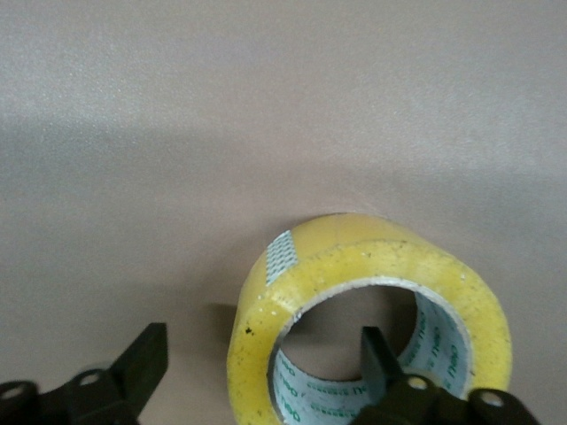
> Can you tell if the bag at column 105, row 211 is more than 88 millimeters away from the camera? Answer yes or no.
I can't tell, because I don't see any bag.
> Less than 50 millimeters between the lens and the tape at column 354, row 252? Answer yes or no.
no
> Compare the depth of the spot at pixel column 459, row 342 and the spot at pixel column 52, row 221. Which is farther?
the spot at pixel column 52, row 221
